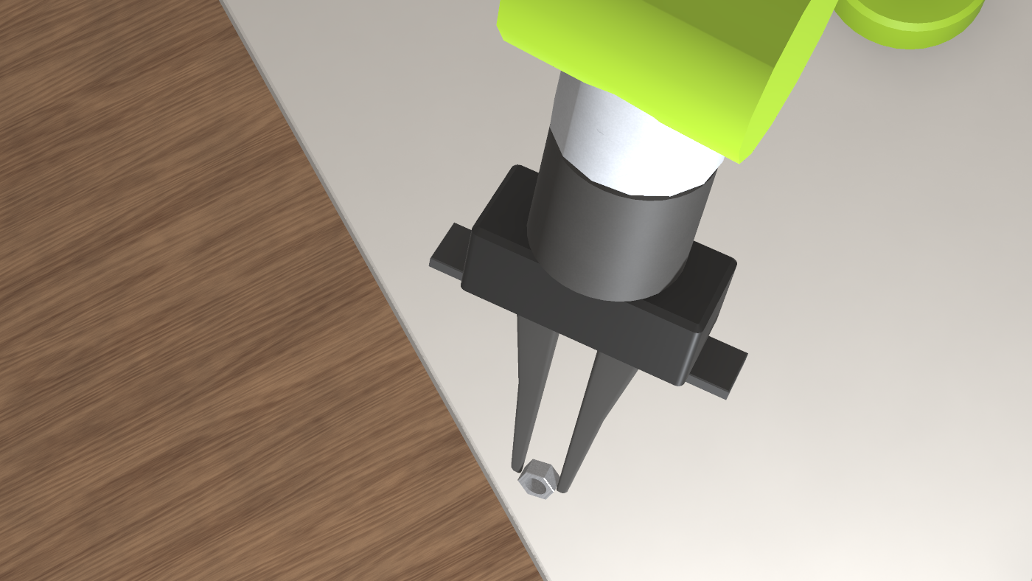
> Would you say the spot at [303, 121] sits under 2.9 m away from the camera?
Yes.
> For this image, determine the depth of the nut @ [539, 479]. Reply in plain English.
I'd estimate 0.89 m.
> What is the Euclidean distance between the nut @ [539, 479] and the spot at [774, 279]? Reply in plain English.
roughly 0.42 m
